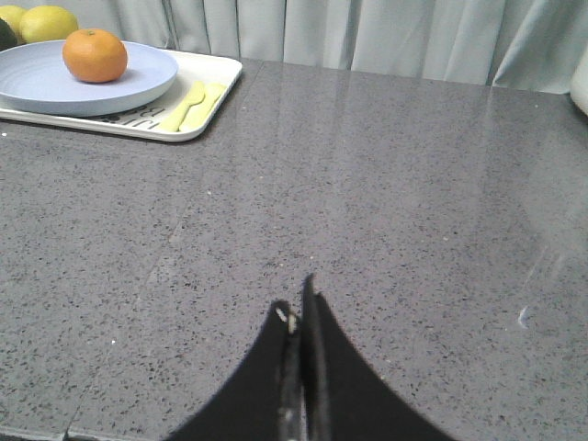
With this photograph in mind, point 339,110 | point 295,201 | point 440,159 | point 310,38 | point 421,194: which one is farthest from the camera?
point 310,38

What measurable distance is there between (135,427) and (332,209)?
23.9 centimetres

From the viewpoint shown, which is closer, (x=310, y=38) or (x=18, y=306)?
(x=18, y=306)

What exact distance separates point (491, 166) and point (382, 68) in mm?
301

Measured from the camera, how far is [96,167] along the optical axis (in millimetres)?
433

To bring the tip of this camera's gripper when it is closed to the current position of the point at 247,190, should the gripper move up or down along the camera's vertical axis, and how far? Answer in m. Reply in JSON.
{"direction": "up", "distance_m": 0.050}

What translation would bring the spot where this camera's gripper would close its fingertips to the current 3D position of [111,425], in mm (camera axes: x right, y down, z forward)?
(-96, 79, 119)

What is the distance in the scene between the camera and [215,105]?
542mm

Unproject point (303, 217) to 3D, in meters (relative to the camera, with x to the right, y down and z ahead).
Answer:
(0.011, 0.006, 0.396)

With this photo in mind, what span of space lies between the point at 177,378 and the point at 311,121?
0.378m

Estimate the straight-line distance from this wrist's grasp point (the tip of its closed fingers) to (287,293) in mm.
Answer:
206

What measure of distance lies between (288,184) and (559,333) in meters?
0.251

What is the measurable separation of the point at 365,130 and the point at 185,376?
15.02 inches

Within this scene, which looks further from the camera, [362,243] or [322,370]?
[362,243]

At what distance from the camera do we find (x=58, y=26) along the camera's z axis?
0.645m

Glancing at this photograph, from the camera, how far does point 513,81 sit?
0.731 metres

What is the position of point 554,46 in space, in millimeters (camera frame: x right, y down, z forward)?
(407, -252, 705)

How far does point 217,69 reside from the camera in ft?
2.211

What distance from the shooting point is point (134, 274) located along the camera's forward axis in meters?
0.324

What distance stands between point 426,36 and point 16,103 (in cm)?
56.5

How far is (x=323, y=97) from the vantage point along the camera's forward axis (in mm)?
630

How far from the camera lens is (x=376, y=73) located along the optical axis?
735 millimetres

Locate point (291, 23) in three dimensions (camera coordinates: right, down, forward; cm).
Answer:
(0.1, -29.2, 71.1)

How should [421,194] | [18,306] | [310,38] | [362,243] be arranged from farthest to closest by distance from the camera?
[310,38]
[421,194]
[362,243]
[18,306]

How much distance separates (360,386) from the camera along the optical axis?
2.94 inches

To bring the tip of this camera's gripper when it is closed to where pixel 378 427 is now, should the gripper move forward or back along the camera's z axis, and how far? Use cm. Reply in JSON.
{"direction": "back", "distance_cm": 5.3}

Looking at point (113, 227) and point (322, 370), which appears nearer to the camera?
point (322, 370)
